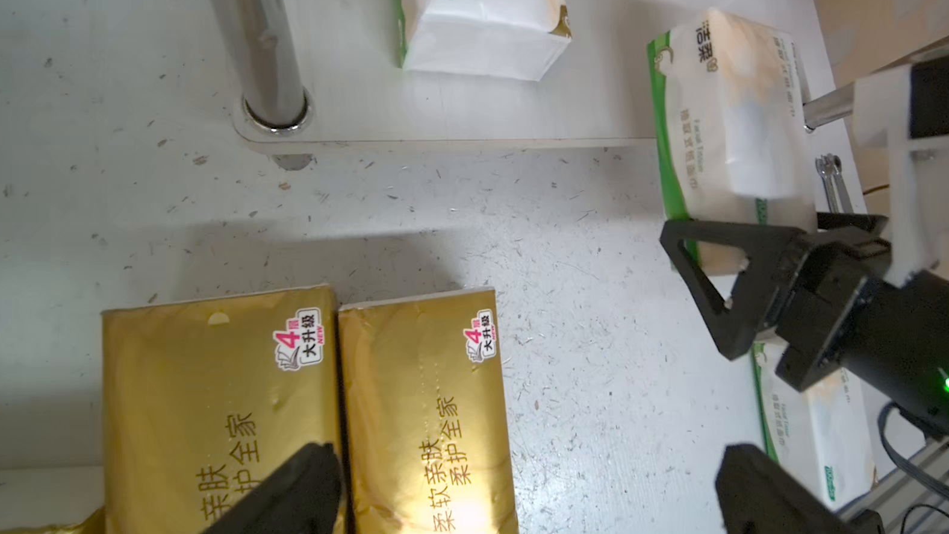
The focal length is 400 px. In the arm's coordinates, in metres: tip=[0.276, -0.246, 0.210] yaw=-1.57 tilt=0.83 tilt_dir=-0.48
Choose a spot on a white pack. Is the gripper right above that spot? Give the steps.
White pack: at (730, 125)
Going straight down, the gripper lands at: (420, 401)
Offset right in the image ~ 0.130 m
Offset up in the image ~ 0.127 m
Image right, in the arm's axes = (cos(yaw), sin(yaw)) = (cos(-1.57), sin(-1.57)) = (0.001, -1.000)
Image up, in the arm's axes = (-sin(yaw), cos(yaw)) = (1.000, 0.001)
Move = offset right * image right + offset up * image up = 0.130 * (0.001, -1.000) + 0.127 * (1.000, 0.001) = (0.127, -0.130) m
New position = tip + move = (0.276, -0.246) + (0.127, -0.130) = (0.403, -0.376) m
Distance to move = sqrt(0.127**2 + (-0.130)**2) = 0.182 m
Lined up (within 0.02 m)? 0.182 >= 0.02, so no
